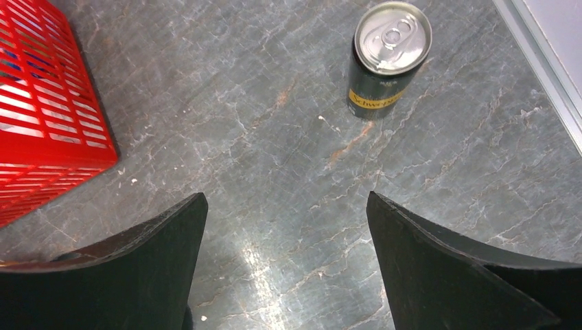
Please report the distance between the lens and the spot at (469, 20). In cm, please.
34.2 centimetres

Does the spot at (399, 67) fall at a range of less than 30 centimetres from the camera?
yes

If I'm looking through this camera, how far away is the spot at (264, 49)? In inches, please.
15.2 inches

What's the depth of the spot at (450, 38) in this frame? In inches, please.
13.5 inches

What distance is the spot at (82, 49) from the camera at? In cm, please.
44.3 centimetres

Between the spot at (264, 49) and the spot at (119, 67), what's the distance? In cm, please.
21.8 centimetres

